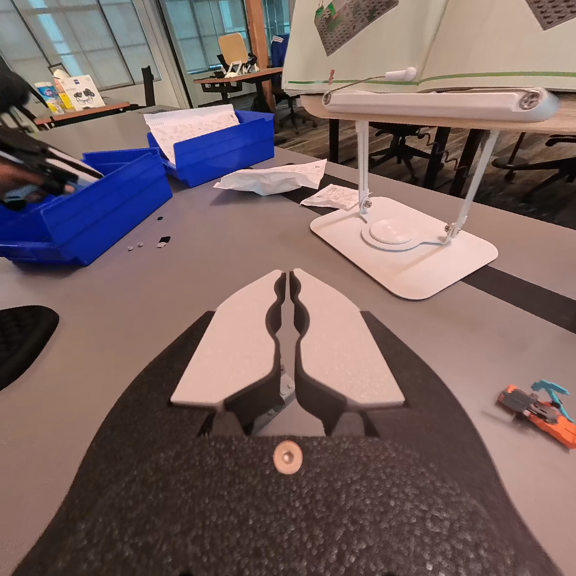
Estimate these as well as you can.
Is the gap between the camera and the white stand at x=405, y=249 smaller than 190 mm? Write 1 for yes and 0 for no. 0
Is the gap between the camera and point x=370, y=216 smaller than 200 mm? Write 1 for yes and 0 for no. 0
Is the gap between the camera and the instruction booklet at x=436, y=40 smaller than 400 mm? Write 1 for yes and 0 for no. 1
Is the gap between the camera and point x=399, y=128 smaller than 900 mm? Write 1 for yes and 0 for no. 0
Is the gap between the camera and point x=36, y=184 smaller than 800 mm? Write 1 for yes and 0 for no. 1
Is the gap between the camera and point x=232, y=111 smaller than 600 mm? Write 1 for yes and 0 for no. 0
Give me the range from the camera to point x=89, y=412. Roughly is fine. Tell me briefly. Its depth is about 225 mm.
